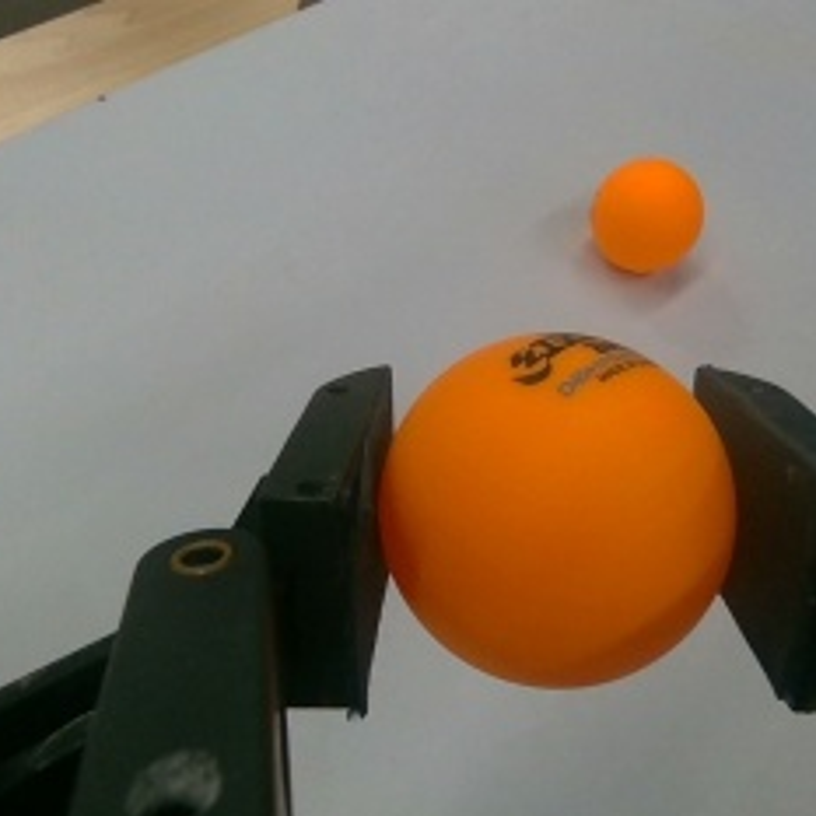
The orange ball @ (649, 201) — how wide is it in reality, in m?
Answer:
~0.038 meters
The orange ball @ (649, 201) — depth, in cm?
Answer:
~26.2 centimeters
